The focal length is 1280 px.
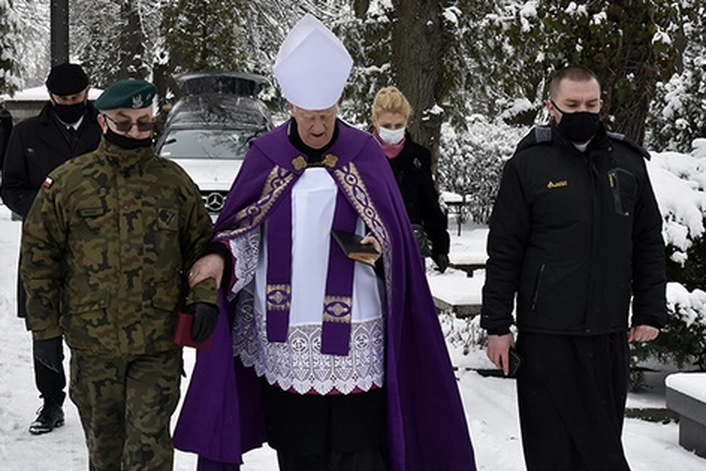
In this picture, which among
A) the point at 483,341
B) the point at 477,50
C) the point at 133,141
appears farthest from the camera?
the point at 477,50

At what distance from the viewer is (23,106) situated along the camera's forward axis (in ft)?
158

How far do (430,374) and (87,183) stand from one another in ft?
5.40

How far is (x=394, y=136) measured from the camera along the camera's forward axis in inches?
287

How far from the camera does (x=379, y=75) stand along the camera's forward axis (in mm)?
21820

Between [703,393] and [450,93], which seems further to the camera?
[450,93]

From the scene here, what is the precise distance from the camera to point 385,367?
5399 millimetres

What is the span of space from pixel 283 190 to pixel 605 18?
192 inches

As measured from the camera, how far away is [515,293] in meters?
5.38

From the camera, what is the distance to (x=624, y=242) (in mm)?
5269

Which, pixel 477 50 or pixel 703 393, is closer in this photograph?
pixel 703 393

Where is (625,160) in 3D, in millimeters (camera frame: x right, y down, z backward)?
(1135, -311, -5351)

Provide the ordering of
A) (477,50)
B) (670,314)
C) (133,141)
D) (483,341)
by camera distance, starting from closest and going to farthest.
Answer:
(133,141), (670,314), (483,341), (477,50)

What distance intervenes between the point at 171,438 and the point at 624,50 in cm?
574

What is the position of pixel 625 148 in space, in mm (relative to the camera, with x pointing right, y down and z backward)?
(1151, -366, -5426)

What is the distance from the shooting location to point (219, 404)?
5.39m

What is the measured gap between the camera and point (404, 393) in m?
5.51

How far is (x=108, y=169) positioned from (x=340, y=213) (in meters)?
0.98

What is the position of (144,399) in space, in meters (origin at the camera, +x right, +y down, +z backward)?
(-0.83, 0.66, -5.10)

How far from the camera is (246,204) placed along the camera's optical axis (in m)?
5.44

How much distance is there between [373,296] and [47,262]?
4.42 ft

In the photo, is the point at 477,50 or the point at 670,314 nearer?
the point at 670,314

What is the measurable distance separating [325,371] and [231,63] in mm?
21042
